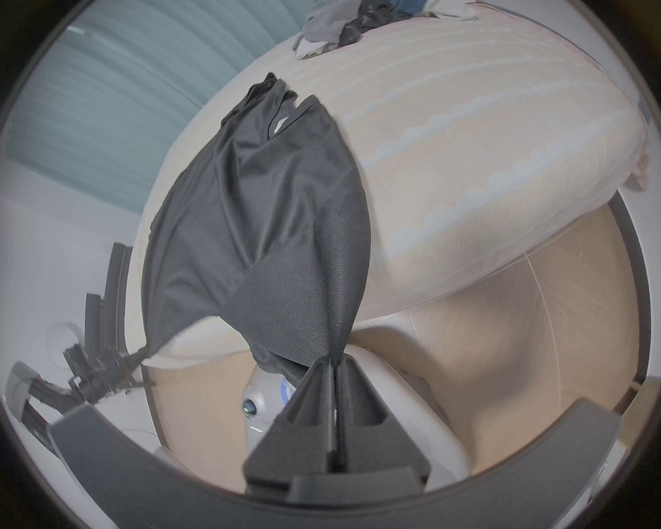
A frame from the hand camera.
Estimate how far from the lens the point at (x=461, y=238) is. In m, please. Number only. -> 0.114
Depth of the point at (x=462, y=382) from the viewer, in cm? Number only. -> 38.2
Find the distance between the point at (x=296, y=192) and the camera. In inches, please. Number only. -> 6.1
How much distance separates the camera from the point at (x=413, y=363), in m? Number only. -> 0.456
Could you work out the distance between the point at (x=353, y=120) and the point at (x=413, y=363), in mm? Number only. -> 582
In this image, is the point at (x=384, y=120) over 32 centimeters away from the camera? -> no
